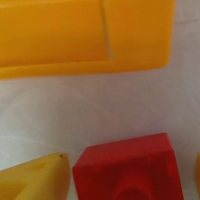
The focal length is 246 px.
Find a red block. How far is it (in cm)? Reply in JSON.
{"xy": [131, 181], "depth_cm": 7.4}
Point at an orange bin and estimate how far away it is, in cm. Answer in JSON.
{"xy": [56, 28], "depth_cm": 5.3}
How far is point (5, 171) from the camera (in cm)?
7.4
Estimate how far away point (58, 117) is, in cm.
9.7
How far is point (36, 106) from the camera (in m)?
0.098
